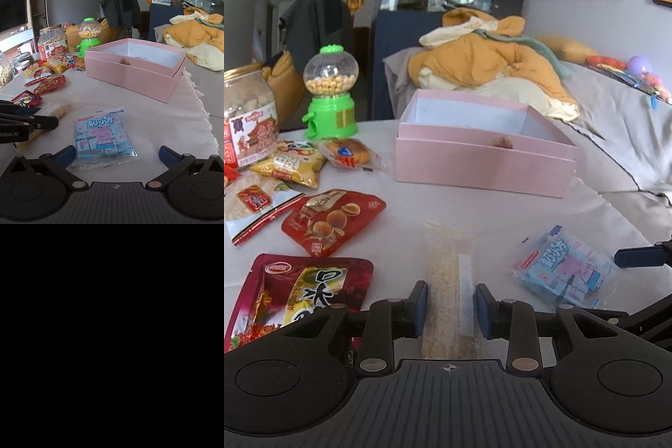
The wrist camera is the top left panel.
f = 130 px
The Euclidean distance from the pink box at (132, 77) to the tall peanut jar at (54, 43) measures 32.8 cm.
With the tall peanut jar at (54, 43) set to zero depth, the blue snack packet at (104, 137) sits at -22.2 cm.
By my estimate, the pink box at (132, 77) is 23.6 cm from the camera.
